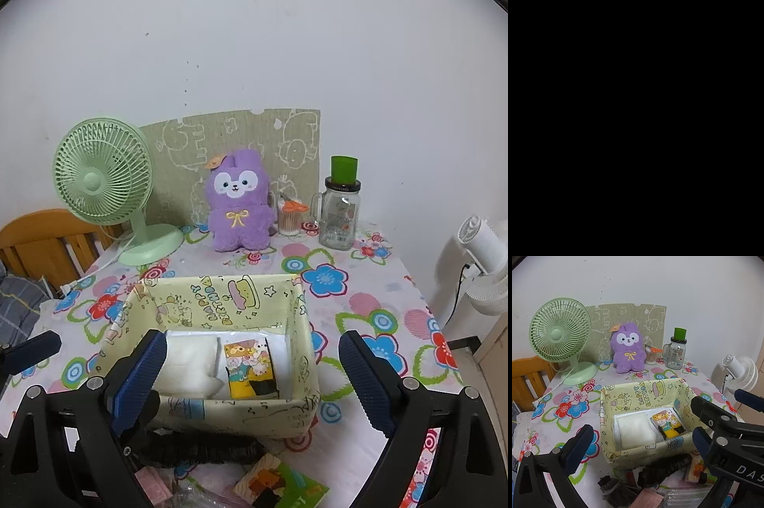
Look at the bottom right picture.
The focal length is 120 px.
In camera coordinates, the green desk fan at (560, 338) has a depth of 10.9 inches.
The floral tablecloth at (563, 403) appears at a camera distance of 13.3 inches.
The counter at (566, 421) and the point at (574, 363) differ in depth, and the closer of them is the counter at (566, 421).
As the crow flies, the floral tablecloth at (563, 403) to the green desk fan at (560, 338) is 8.2 inches.
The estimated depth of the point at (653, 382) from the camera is 10.7 inches.
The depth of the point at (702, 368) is 28.8 inches.
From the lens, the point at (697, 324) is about 21.8 inches away.
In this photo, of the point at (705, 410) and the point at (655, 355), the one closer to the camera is the point at (705, 410).
